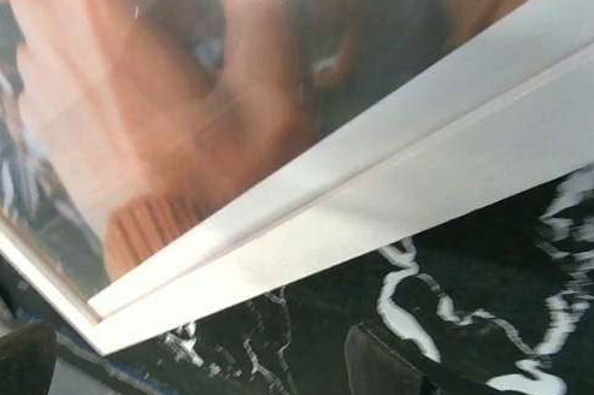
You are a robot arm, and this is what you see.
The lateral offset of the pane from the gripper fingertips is 1.1in to the left.
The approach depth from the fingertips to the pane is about 3.4in.
